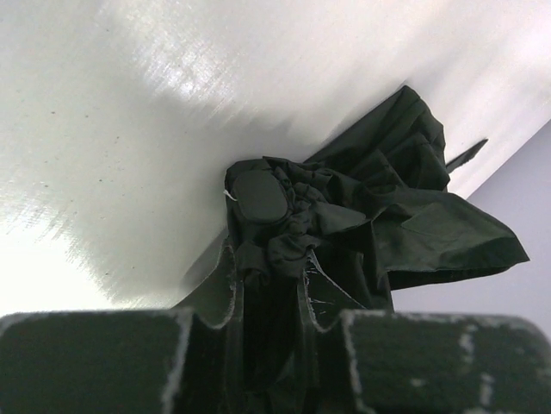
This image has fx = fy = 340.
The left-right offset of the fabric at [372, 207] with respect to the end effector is 4.8 centimeters right.
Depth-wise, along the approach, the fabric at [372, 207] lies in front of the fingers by 2.5 centimeters.
